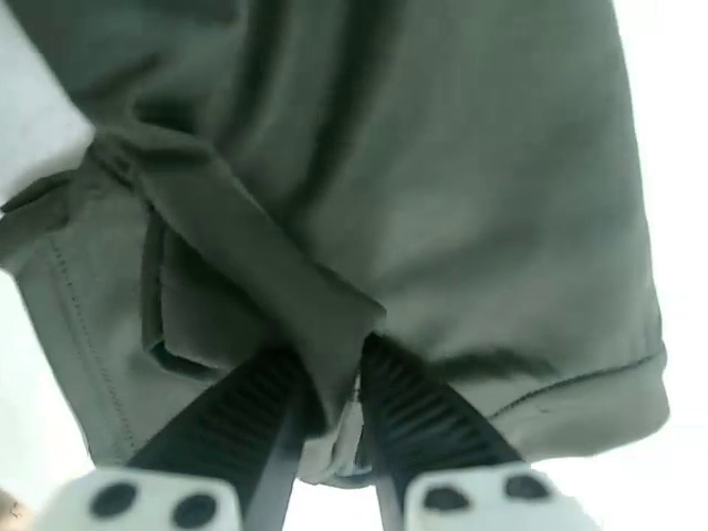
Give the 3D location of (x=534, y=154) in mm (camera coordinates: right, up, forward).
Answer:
(46, 30, 136)

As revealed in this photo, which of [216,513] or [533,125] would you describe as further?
[533,125]

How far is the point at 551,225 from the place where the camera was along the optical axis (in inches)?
5.56

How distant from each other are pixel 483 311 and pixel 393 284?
0.098 ft

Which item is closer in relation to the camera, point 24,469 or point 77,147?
point 77,147

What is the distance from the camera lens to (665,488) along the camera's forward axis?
0.204 metres

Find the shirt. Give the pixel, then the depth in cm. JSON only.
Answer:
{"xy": [444, 199], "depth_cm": 13.9}

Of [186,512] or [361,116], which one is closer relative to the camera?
[186,512]

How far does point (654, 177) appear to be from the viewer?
0.153 meters

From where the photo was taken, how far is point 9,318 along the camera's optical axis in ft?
0.556

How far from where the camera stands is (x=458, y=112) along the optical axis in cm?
13.1

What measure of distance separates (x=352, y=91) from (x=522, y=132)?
47 millimetres

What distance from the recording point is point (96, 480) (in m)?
0.074

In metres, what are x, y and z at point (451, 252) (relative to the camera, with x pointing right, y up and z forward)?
(0.025, 0.004, 0.144)

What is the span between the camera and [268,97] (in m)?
0.130

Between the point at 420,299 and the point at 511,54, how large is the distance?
7.0 centimetres

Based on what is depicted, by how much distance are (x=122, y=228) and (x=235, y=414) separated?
0.080m

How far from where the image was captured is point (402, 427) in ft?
0.307
